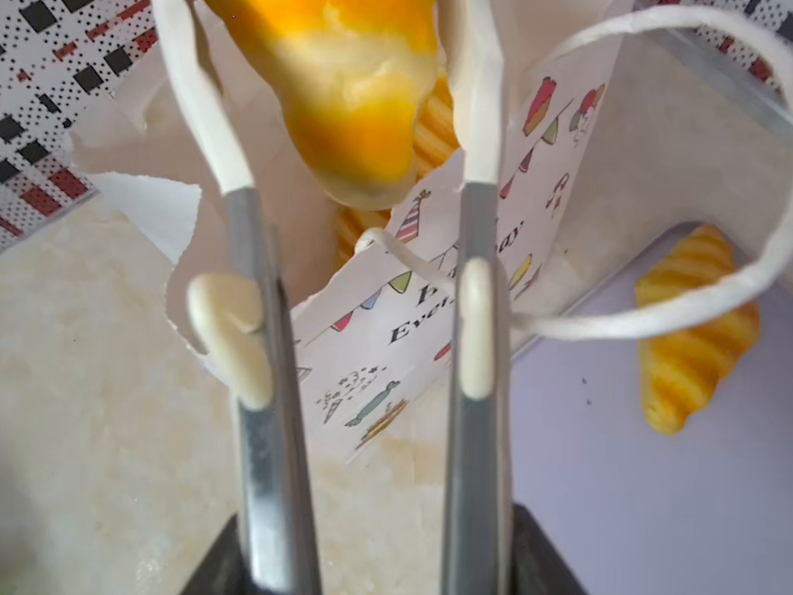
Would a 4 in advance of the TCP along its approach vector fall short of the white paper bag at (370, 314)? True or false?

true

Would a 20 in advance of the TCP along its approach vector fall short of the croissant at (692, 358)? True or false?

false

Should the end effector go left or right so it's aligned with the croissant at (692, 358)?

For alignment with the croissant at (692, 358), the direction of travel is right.

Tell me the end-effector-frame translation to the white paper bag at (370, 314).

In the end effector's own frame, reaching the white paper bag at (370, 314) takes a move of 0.1 in to the left, 1.8 in down and 5.7 in forward.

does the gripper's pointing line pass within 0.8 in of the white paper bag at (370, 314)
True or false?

false

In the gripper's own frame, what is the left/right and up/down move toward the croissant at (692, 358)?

To line the gripper up with the croissant at (692, 358) in its own frame, it should move 8.5 in to the right and 5.4 in down.

